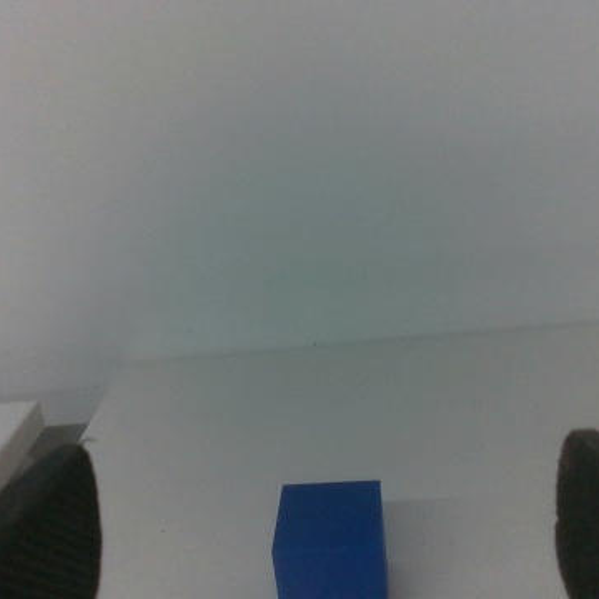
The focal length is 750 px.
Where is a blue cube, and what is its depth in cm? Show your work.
Location: (330, 563)
Opposite edges: (273, 539), (383, 539)
Span in the image = 383 - 273 = 110 px
Actual span ≈ 5.0 cm
Distance from the camera = focal length · actual span / span in the image = 750 · 5.0 / 110 = 34.1 cm
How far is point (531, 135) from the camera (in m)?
0.58
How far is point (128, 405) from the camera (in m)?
0.59
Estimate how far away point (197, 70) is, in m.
0.57
